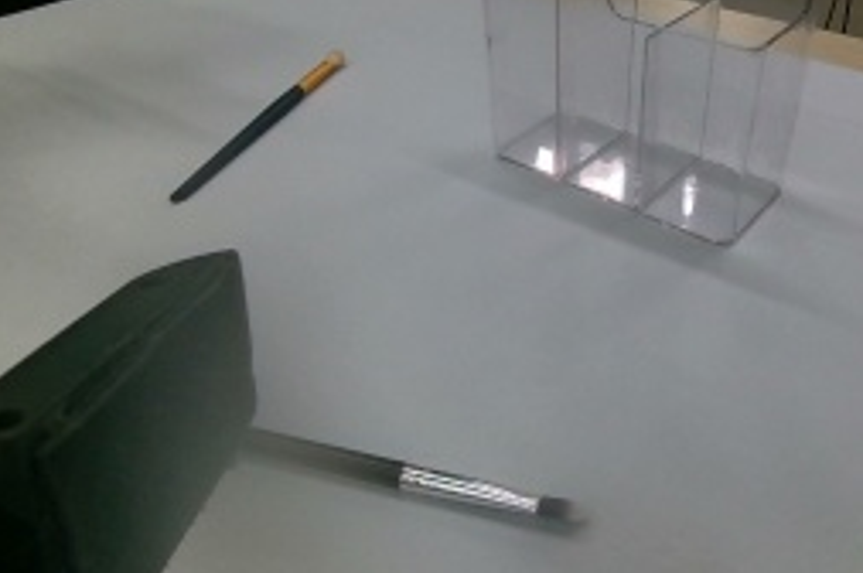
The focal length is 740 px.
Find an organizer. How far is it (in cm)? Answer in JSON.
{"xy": [622, 134], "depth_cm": 30.0}
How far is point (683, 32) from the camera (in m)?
0.259
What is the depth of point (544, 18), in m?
0.297
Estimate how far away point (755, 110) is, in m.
0.262
